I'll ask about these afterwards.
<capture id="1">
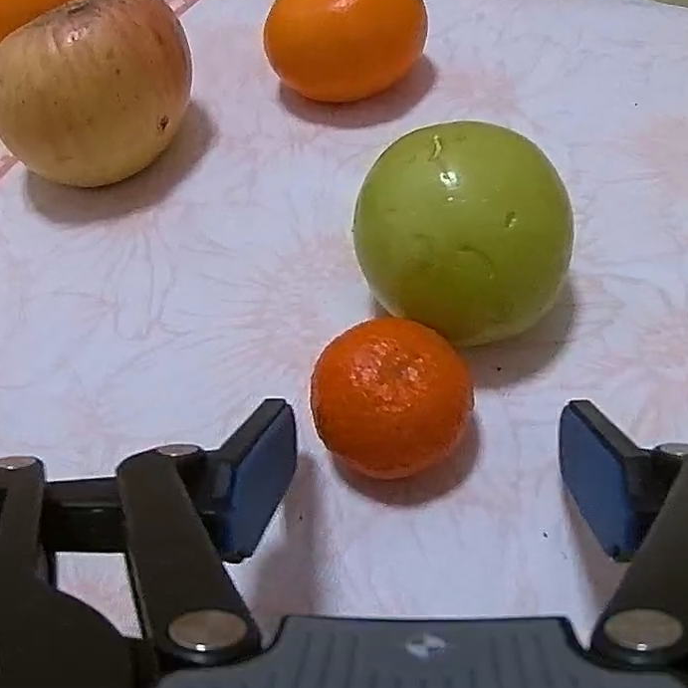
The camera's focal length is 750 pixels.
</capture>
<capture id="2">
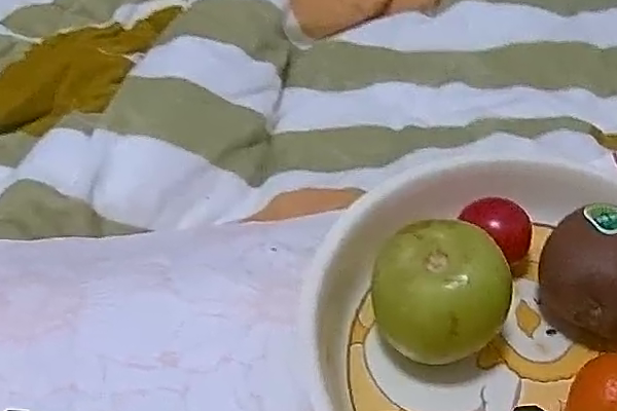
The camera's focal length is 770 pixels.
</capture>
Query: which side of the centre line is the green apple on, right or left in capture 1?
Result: right
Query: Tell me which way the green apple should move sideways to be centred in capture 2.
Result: left
